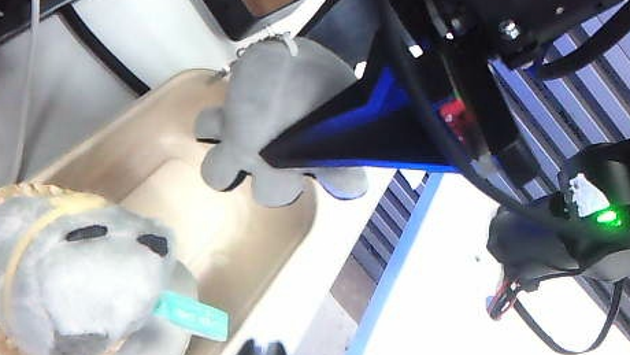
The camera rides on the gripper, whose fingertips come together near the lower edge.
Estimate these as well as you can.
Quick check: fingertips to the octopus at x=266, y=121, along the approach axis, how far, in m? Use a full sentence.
The approach depth from the fingertips to the octopus at x=266, y=121 is about 0.148 m.
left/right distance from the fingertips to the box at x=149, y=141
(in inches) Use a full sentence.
Compared with the fingertips, the box at x=149, y=141 sits off to the side by 3.5 in left.
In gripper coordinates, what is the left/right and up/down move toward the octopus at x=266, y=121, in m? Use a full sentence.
Aligning the claw with the octopus at x=266, y=121 in the gripper's frame takes 0.015 m left and 0.047 m down.
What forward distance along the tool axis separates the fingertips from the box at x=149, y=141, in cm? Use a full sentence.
Projected onto the approach axis, the distance from the fingertips to the box at x=149, y=141 comes to 22.2 cm.
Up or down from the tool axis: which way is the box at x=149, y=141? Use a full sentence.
To aim directly at the box at x=149, y=141, the end effector must shift, in its own frame, down.
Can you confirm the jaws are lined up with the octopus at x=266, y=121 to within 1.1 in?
Nope
